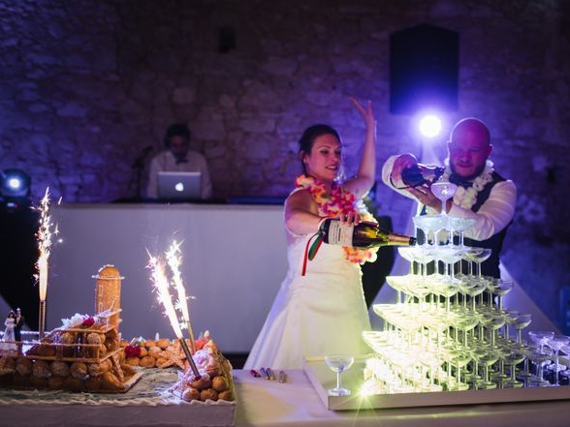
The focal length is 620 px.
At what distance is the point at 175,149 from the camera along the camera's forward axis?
18.9 ft

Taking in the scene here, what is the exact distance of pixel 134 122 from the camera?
6332 millimetres

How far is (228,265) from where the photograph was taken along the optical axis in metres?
4.01

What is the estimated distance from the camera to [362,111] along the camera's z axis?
2.83 metres

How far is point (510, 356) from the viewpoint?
1.68 metres

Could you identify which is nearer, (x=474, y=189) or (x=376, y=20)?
(x=474, y=189)

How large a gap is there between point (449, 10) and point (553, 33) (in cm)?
117

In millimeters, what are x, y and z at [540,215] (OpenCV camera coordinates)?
(2750, 21, 6606)

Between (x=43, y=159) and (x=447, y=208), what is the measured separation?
5.23m

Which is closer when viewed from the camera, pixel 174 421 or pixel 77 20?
pixel 174 421

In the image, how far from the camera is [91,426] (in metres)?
1.39

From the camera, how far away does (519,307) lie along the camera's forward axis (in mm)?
3013

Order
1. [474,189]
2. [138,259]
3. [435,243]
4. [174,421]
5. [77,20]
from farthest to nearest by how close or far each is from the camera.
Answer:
[77,20] → [138,259] → [474,189] → [435,243] → [174,421]

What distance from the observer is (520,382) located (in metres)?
1.67

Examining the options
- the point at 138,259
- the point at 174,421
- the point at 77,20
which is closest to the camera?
the point at 174,421

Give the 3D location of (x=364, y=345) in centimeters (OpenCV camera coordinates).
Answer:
(35, 57, 268)

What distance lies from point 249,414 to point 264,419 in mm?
57

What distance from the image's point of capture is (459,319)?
1668mm

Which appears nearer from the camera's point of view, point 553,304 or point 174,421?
point 174,421

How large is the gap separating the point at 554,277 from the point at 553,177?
1.08 metres

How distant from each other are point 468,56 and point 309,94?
1769 millimetres

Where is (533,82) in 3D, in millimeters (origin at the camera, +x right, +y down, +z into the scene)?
(2688, -1415, 6647)

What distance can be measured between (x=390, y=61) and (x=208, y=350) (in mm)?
5345
